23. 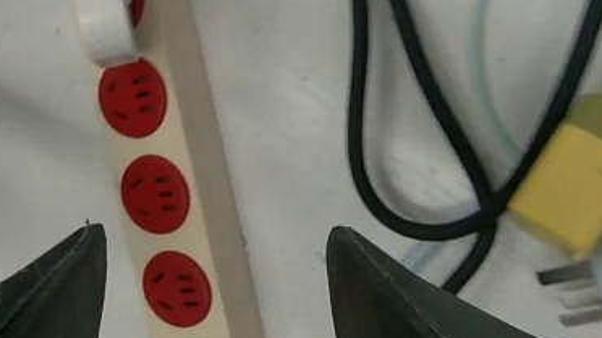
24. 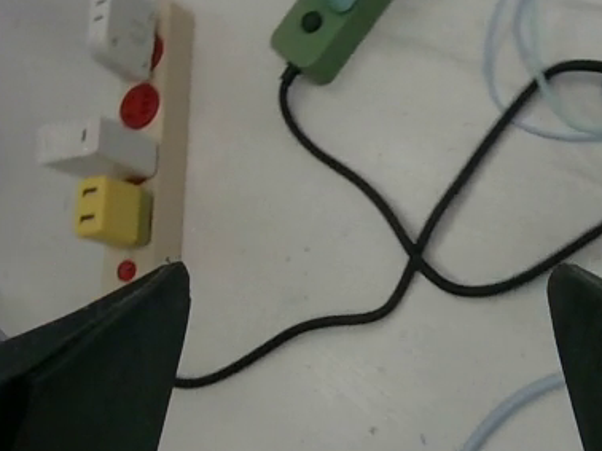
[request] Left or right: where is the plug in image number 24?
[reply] Left
